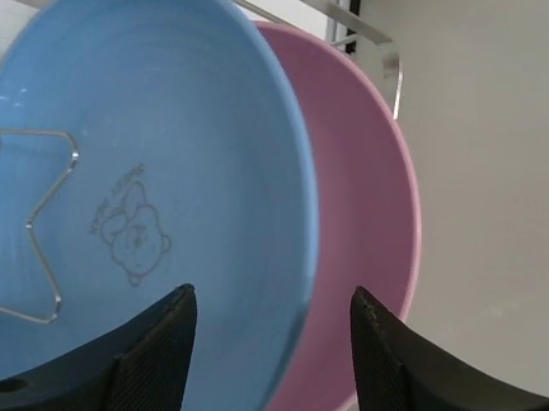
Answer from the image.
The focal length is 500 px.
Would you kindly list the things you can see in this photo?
Blue plate, pink plate, metal wire rack, black gripper fingers
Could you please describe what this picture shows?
A black two-fingered gripper is close to a blue plate with a cartoon animal design and a pink plate behind it, with parts of a metal wire rack around them.
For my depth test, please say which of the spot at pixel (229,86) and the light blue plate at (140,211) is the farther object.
Measured from the camera, the farther of the spot at pixel (229,86) and the light blue plate at (140,211) is the light blue plate at (140,211).
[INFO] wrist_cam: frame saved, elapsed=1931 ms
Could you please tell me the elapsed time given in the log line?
The elapsed time is 1931 ms.
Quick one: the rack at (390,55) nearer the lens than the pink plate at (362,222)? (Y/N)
N
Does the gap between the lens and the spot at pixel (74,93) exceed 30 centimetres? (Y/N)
N
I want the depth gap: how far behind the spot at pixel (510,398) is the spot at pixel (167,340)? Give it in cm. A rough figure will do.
The difference in camera distance, the spot at pixel (167,340) minus the spot at pixel (510,398), is 5 centimetres.
